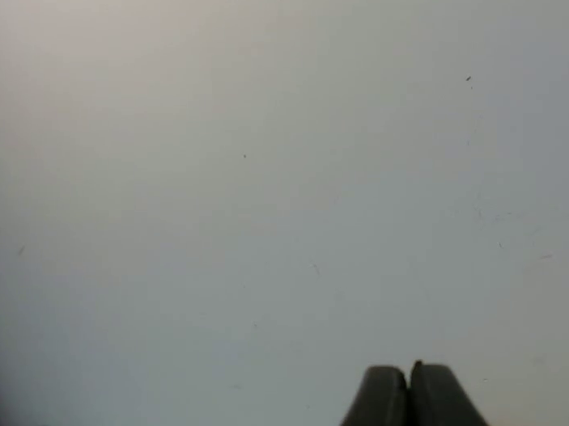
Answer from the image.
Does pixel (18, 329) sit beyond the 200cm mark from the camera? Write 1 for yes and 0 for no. 0
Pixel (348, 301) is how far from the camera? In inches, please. roughly 29.2in
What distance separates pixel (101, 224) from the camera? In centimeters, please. roughly 91.5cm
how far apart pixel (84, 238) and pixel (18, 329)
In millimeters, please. roughly 225mm
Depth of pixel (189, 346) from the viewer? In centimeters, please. roughly 89.6cm
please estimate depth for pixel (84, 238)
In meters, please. roughly 0.940m
